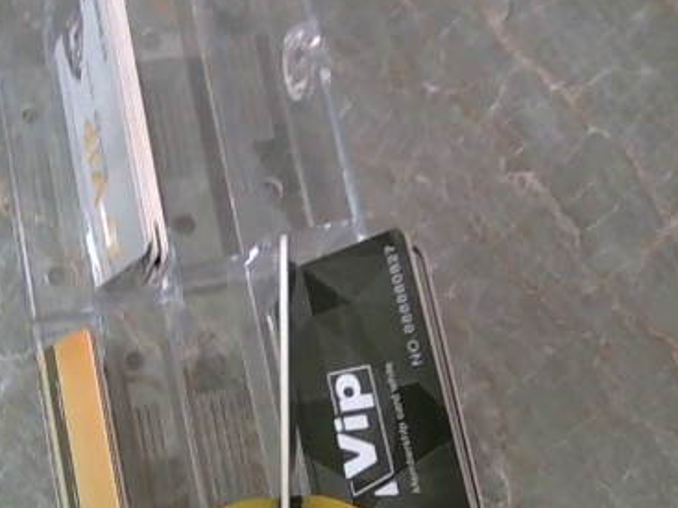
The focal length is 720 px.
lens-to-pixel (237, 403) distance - 26 cm
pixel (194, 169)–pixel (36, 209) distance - 6 cm
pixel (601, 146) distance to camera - 30 cm
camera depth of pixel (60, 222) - 26 cm
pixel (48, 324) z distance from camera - 25 cm
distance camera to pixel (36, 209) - 26 cm
